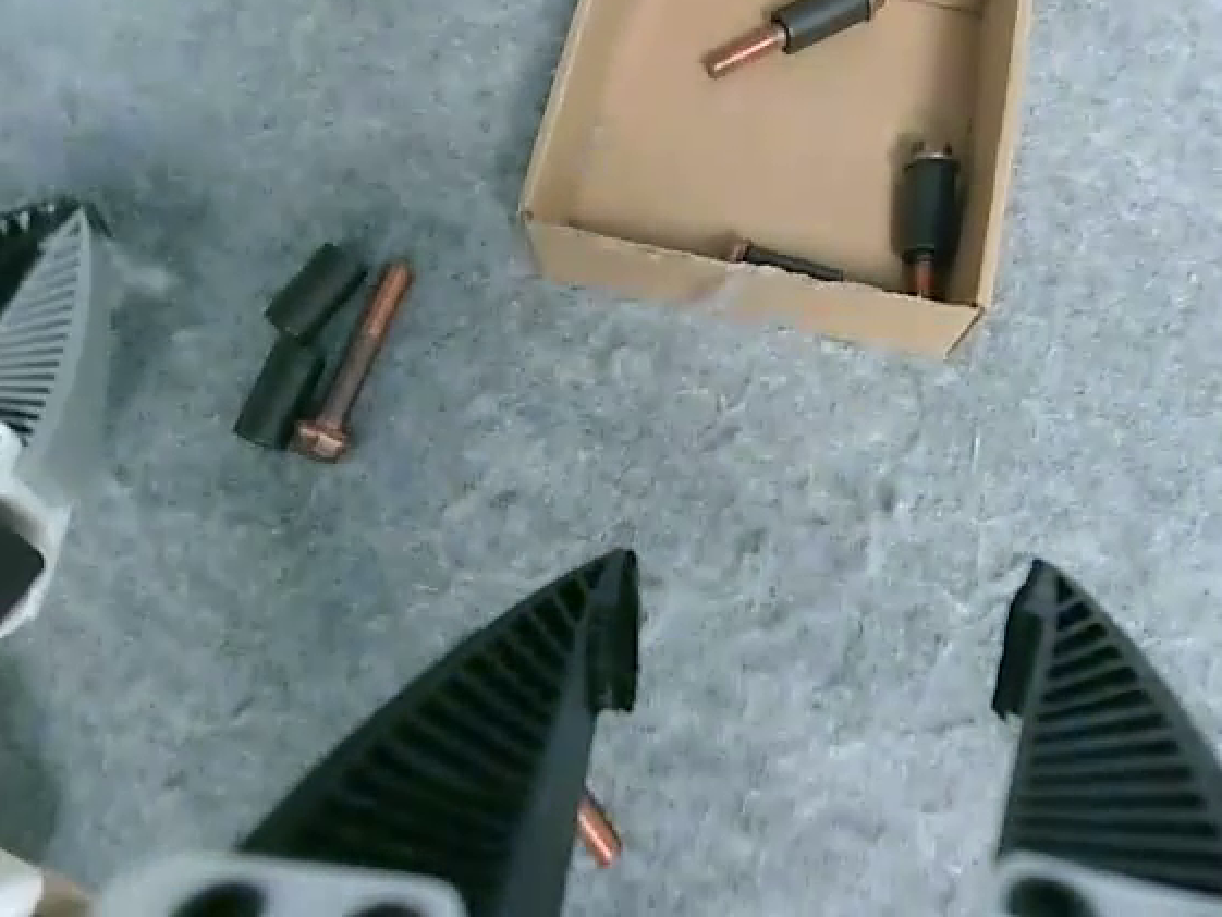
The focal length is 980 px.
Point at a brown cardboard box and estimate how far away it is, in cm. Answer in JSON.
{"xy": [735, 286], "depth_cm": 32.2}
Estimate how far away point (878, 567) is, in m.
0.330
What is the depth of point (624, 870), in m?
0.303
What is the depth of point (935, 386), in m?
0.348
